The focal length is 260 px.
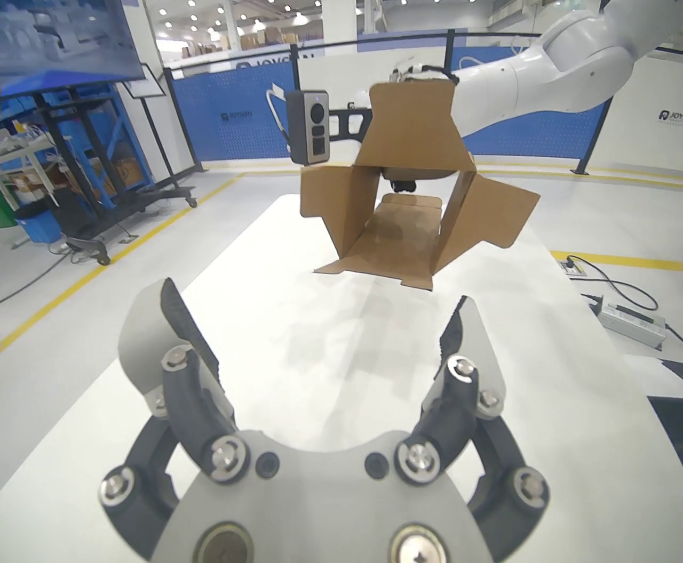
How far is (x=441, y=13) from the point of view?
3.31 m

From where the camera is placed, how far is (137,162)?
251.0 cm

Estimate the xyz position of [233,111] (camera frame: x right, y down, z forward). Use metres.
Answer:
(-1.047, -1.963, 2.790)

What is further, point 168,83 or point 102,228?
point 168,83

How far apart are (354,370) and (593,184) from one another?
10.878 feet

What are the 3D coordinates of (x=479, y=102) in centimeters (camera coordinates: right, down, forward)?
(21.0, -25.3, 33.4)

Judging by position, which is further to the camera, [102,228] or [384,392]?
[102,228]

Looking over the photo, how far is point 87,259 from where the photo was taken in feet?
5.80

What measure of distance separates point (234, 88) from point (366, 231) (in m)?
3.30

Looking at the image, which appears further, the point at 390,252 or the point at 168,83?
the point at 168,83

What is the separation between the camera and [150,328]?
8.7 centimetres

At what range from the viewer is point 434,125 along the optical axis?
0.13m

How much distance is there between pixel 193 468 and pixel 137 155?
10.597ft

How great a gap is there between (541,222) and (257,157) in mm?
2941

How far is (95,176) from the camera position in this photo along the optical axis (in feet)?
6.54

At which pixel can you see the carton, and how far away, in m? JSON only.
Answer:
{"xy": [411, 161], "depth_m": 0.151}

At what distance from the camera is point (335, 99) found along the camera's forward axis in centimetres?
250.7

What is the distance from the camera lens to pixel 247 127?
113.10 inches
